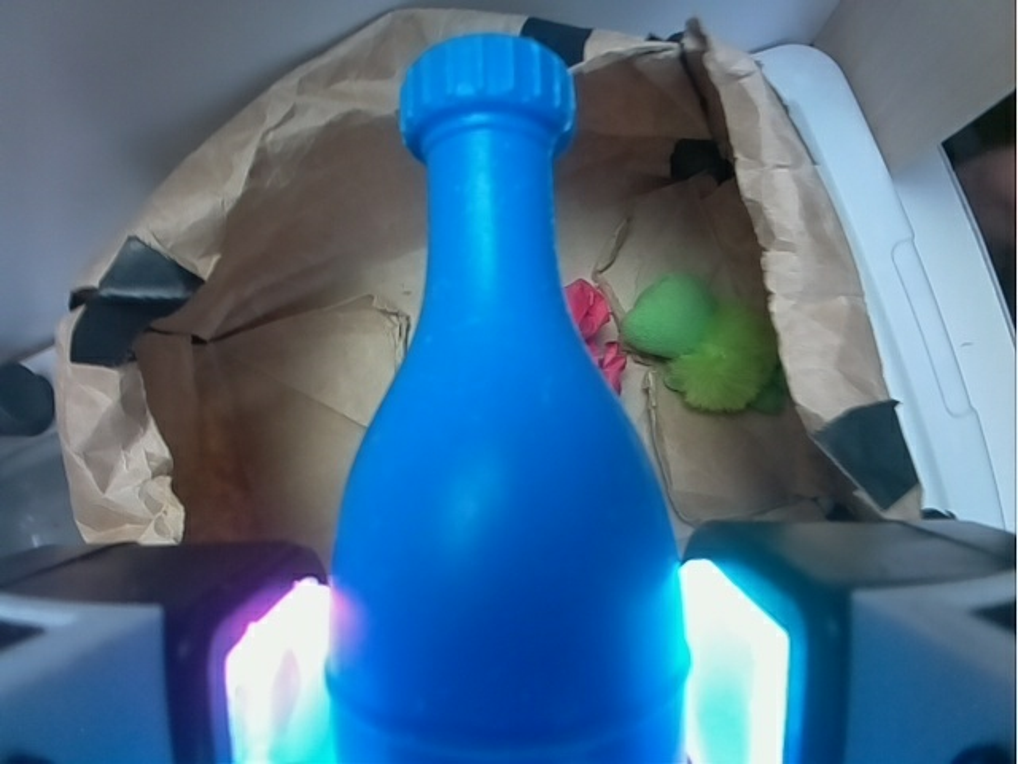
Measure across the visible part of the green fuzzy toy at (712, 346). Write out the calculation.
Real size ≈ 4.4 cm
Endpoints: (684, 399), (736, 302)
Apparent size = sqrt((736 - 684)^2 + (399 - 302)^2) = 110 px
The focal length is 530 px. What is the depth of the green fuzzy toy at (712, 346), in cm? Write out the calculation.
Distance from the camera = focal length * real size / apparent size = 530 * 4.4 / 110 = 21.2 cm
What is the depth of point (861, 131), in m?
0.228
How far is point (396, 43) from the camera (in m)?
0.155
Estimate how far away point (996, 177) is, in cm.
35.9
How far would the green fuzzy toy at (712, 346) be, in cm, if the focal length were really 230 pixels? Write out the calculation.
Distance from the camera = focal length * real size / apparent size = 230 * 4.4 / 110 = 9.2 cm
